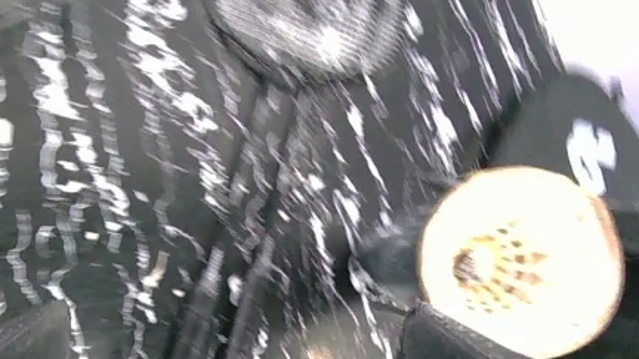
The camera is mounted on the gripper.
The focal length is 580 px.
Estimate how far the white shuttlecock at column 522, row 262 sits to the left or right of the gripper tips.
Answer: 10.4 centimeters to the right
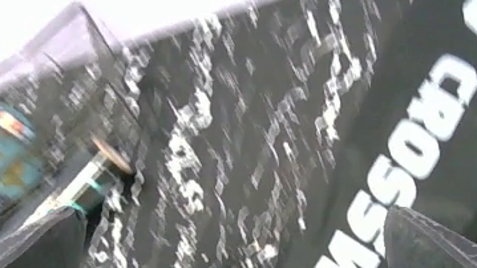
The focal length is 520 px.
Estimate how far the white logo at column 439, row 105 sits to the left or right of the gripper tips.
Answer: 20.4 centimeters to the right
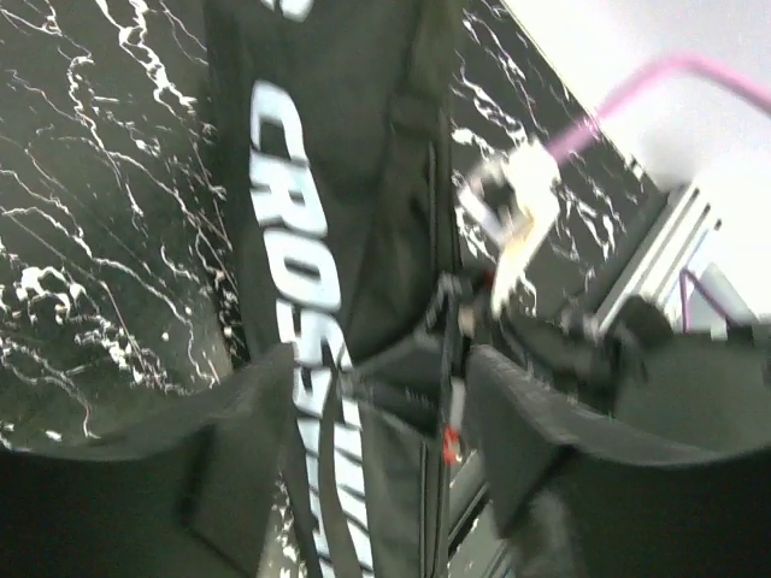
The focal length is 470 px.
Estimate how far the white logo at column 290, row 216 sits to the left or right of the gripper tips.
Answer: 5.6 centimeters to the left
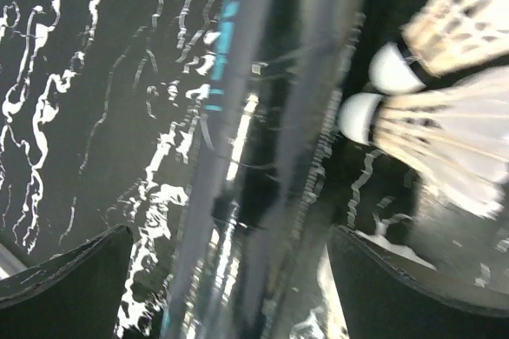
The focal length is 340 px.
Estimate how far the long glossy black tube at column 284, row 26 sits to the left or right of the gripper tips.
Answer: 2.4 centimeters to the right
